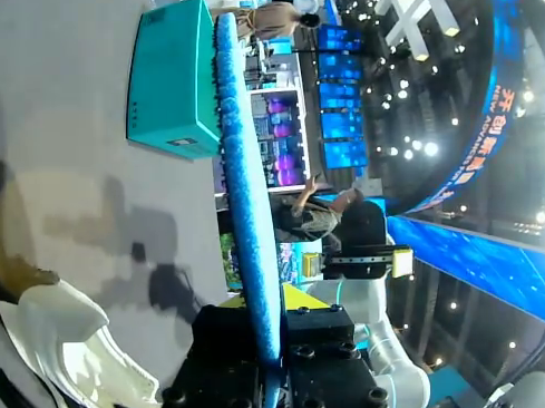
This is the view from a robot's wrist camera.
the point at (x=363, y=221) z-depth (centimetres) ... 32
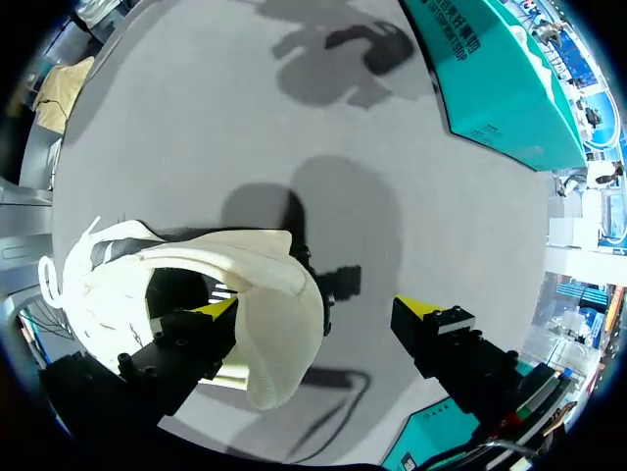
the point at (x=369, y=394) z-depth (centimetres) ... 19
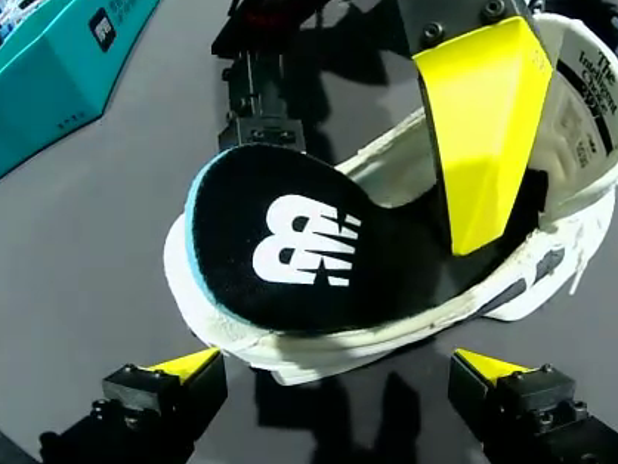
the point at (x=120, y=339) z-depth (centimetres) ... 20
